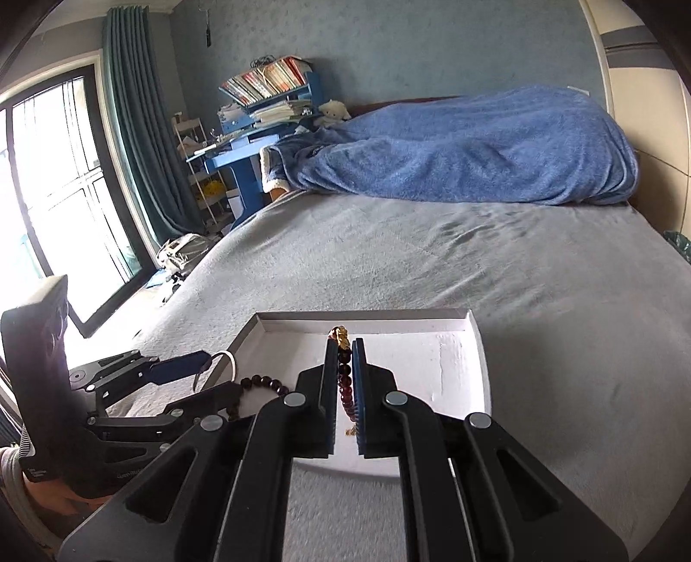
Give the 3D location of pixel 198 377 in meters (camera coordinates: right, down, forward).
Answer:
(-0.204, 0.133, 0.321)

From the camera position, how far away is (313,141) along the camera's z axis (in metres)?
1.063

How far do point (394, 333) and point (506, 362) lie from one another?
5.65 inches

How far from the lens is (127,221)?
1.494 metres

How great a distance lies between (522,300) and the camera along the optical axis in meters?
0.322

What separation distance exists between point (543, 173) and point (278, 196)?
37.79 inches

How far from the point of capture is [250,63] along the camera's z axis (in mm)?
1326

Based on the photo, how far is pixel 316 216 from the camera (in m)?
0.779

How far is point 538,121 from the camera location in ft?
1.830

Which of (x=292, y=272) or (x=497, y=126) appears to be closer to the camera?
(x=292, y=272)

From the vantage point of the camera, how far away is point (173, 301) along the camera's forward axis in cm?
52.2

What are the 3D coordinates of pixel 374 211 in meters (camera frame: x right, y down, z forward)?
(0.092, -0.205, 0.735)

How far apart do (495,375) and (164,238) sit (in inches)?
81.99

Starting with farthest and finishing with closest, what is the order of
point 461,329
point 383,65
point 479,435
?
point 383,65 → point 461,329 → point 479,435

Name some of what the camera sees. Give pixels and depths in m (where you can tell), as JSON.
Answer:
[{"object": "tray", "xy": [471, 328], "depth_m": 0.264}, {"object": "gold clasp", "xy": [343, 339]}, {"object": "window", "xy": [56, 194]}]

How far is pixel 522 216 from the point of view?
21.34 inches

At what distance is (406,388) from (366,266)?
0.875 feet

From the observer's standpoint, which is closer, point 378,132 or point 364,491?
point 364,491
